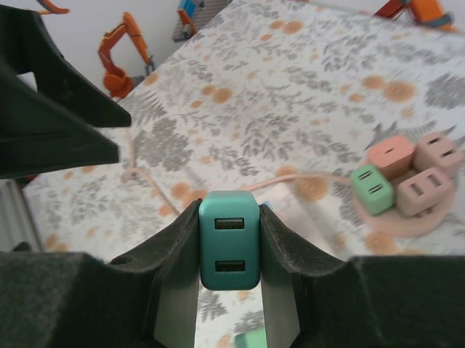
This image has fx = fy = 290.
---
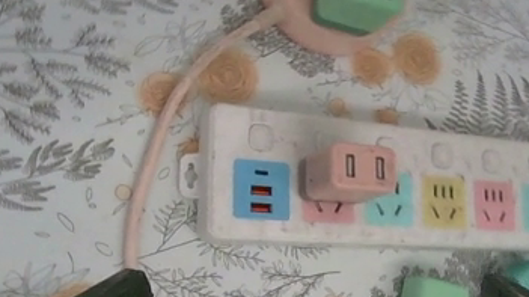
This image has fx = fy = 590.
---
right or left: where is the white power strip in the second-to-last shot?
left
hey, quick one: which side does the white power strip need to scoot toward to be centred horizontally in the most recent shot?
left
